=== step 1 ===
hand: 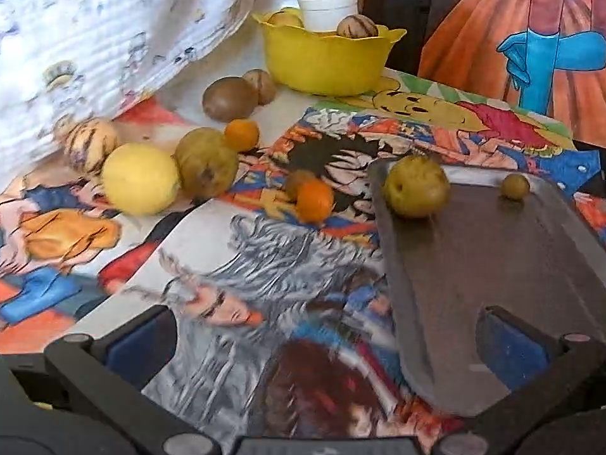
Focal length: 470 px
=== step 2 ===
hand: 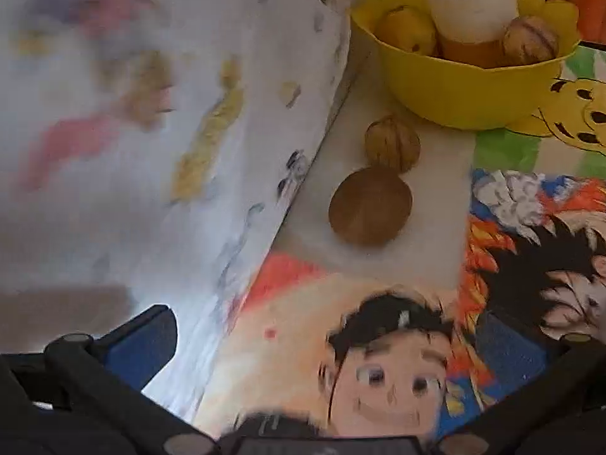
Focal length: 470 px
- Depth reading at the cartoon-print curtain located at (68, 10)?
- 108mm.
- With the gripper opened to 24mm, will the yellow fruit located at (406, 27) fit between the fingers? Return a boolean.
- False
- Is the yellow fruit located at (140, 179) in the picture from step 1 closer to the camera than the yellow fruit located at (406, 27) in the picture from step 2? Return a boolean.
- True
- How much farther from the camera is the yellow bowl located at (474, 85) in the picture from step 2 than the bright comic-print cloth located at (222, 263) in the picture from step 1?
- 61mm.
